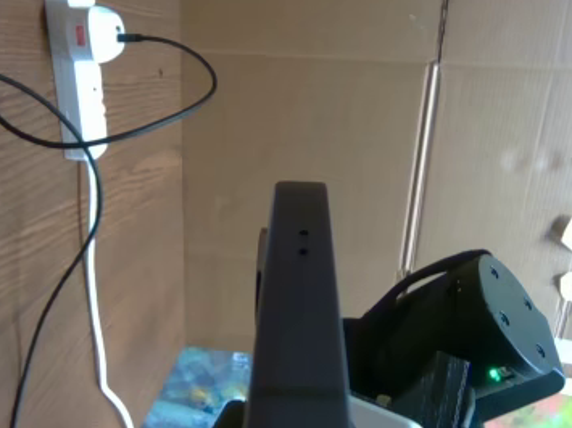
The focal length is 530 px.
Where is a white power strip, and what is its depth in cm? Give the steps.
Location: (84, 24)
Edges: (50, 48), (117, 39)
Span in the image = sqrt((117 - 50)^2 + (48 - 39)^2) = 68 px
Real span: about 6.3 cm
Depth = focal length * real span / span in the image = 530 * 6.3 / 68 = 49.1 cm
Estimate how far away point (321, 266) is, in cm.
9.9
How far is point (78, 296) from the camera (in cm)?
59.8
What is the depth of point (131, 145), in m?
0.726
